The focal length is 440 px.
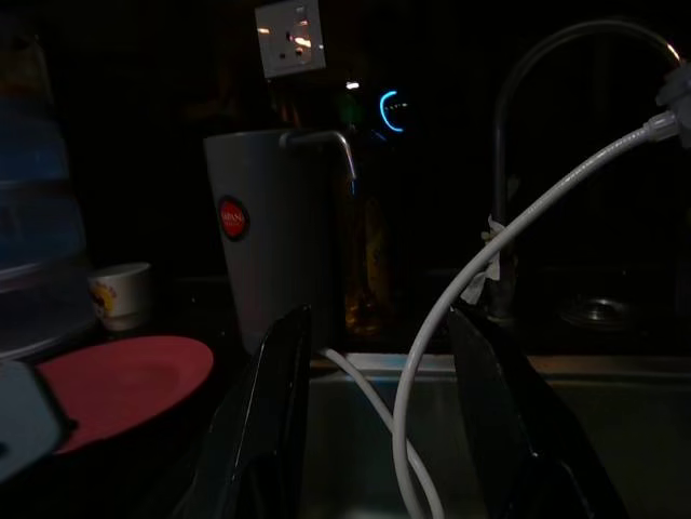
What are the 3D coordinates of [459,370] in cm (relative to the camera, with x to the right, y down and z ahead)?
(2.5, 2.8, 9.9)

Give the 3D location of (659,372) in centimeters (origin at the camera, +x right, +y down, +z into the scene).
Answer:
(27.9, 11.2, 39.0)

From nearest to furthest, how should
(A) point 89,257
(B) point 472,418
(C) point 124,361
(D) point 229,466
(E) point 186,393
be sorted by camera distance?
(D) point 229,466 → (B) point 472,418 → (E) point 186,393 → (C) point 124,361 → (A) point 89,257

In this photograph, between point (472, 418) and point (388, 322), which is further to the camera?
point (388, 322)

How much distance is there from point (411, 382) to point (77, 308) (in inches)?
18.62

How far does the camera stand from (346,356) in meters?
0.48

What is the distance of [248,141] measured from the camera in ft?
1.34

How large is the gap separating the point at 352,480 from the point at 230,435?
1.490ft

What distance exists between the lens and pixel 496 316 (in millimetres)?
485

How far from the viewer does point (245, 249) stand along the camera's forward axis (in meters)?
0.44

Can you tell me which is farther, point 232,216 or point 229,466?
point 232,216

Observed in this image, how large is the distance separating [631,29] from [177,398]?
481 millimetres

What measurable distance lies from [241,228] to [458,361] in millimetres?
357

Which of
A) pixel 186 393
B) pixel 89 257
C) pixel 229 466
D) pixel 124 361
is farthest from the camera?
pixel 89 257

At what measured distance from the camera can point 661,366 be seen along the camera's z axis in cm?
39.4

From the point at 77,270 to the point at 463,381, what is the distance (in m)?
0.62

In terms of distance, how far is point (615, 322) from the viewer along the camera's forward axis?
1.476 feet

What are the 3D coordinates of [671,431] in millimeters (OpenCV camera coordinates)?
(292, 167, 394)

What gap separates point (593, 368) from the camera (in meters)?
0.41

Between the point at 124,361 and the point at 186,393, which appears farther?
the point at 124,361

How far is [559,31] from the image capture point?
15.08 inches

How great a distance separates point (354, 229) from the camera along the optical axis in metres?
0.47

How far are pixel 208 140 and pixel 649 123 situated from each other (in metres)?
0.38
